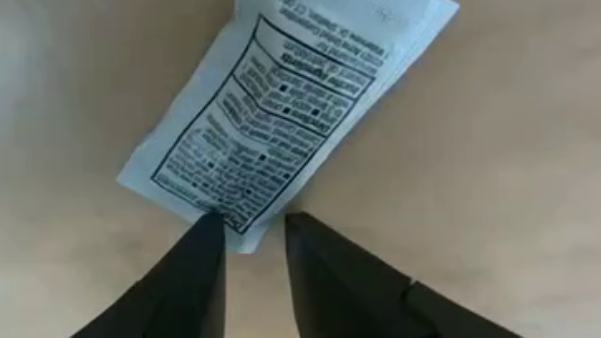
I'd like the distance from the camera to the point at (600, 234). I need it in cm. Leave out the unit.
10.6
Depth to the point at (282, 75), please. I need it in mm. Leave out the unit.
87
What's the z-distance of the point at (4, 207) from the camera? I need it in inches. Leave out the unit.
4.2
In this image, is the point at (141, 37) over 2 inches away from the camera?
Yes
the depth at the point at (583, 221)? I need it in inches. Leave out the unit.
4.1
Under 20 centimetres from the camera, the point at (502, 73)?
Yes
